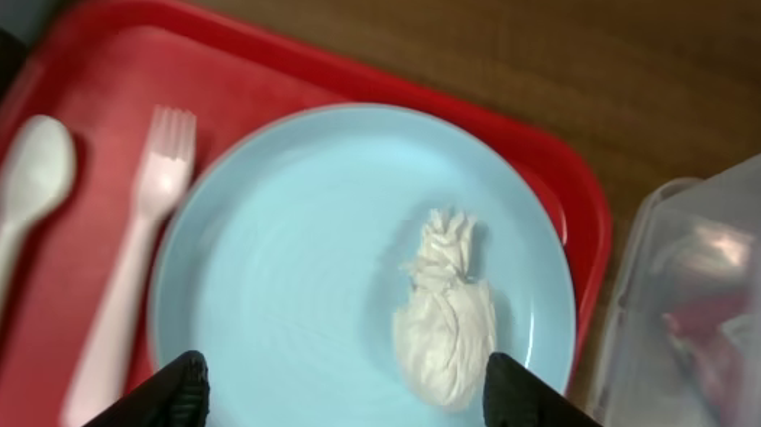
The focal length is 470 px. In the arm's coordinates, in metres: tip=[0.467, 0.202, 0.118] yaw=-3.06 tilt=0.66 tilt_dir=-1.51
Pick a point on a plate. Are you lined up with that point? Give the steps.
Plate: at (281, 287)
Spot straight below the gripper: (340, 337)
Error right in the image: about -0.028 m
Error up in the image: about 0.023 m
Image right, in the arm's axes = (cos(yaw), sin(yaw)) = (cos(-3.06), sin(-3.06)) = (-0.997, -0.082)
Image up, in the arm's axes = (-sin(yaw), cos(yaw)) = (0.082, -0.997)
Move = error right * image right + error up * image up = -0.028 * (-0.997, -0.082) + 0.023 * (0.082, -0.997) = (0.030, -0.021) m
Target = tip + move = (0.467, 0.202) + (0.030, -0.021) = (0.497, 0.181) m
Length of the move = sqrt(0.030^2 + (-0.021)^2) = 0.037 m
Lined up (within 0.02 m)? 0.037 >= 0.02, so no
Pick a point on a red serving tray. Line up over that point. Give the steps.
Red serving tray: at (139, 52)
Spot straight below the gripper: (340, 337)
Error right in the image: about -0.111 m
Error up in the image: about 0.149 m
Image right, in the arm's axes = (cos(yaw), sin(yaw)) = (cos(-3.06), sin(-3.06)) = (-0.997, -0.082)
Image up, in the arm's axes = (-sin(yaw), cos(yaw)) = (0.082, -0.997)
Move = error right * image right + error up * image up = -0.111 * (-0.997, -0.082) + 0.149 * (0.082, -0.997) = (0.123, -0.139) m
Target = tip + move = (0.467, 0.202) + (0.123, -0.139) = (0.590, 0.063) m
Length of the move = sqrt(0.123^2 + (-0.139)^2) = 0.186 m
Lined up to begin with (within 0.02 m)? 0.186 >= 0.02, so no
